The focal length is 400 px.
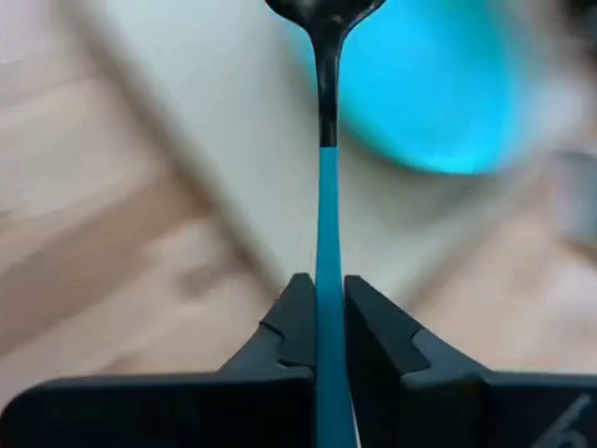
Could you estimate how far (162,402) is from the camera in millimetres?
35

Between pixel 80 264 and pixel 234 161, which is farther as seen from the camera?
pixel 234 161

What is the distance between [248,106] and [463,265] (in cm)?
23.7

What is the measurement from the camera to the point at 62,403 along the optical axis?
3.5 centimetres

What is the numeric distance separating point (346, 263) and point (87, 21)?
0.243m

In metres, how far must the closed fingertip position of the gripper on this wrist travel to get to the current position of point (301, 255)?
0.186

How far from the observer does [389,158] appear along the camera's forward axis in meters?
0.351

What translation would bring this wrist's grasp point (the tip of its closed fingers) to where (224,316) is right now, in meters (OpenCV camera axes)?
(-0.059, 0.040, 0.150)

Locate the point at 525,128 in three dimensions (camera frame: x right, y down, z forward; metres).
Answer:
(0.265, -0.111, 0.464)

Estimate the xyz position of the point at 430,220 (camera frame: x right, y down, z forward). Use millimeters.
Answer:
(119, -3, 360)

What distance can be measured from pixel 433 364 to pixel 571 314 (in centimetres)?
46.6

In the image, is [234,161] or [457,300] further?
[457,300]

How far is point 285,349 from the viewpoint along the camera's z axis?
6.7 cm

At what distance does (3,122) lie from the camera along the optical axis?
228 mm

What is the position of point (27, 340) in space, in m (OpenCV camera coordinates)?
(-0.142, 0.061, 0.210)

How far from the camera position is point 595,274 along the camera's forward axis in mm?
465

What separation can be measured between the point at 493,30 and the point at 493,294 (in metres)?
0.269

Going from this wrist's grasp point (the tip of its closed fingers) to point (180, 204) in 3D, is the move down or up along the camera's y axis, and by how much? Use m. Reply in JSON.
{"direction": "up", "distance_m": 0.032}

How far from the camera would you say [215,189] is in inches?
10.84

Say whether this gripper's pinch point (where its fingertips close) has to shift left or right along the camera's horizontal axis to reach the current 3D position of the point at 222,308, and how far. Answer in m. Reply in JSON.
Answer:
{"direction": "left", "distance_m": 0.060}

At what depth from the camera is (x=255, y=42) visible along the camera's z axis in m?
0.320

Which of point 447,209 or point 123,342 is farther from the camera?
point 447,209

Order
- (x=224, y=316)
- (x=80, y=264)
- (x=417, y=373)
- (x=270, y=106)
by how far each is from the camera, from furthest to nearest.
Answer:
(x=270, y=106) → (x=224, y=316) → (x=80, y=264) → (x=417, y=373)

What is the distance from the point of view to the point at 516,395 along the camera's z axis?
3.5 cm

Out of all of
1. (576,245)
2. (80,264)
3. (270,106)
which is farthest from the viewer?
(576,245)

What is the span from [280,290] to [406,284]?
11.4 cm

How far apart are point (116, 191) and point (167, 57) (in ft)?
0.342
